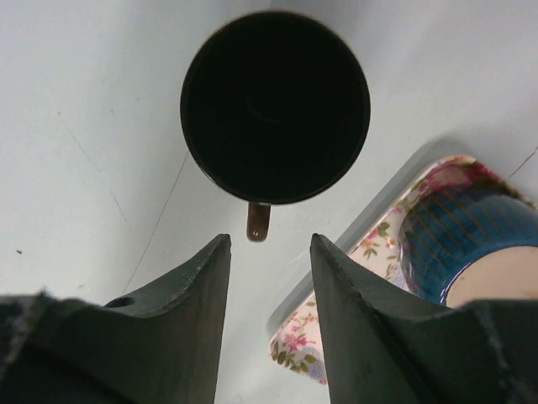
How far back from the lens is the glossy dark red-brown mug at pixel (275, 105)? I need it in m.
0.193 m
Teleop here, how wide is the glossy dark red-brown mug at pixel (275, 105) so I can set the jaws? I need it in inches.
2.6 in
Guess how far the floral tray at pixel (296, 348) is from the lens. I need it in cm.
28.1 cm
